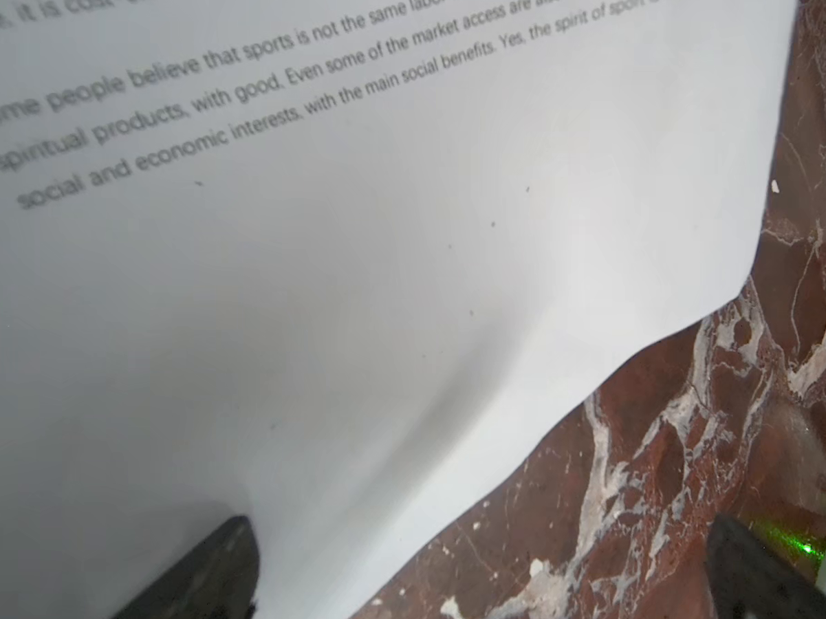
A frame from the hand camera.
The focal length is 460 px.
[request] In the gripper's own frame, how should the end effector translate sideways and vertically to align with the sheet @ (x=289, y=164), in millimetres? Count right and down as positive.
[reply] [-39, -63]
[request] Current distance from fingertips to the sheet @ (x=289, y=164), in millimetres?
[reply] 84
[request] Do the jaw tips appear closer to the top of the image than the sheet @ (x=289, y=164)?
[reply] no
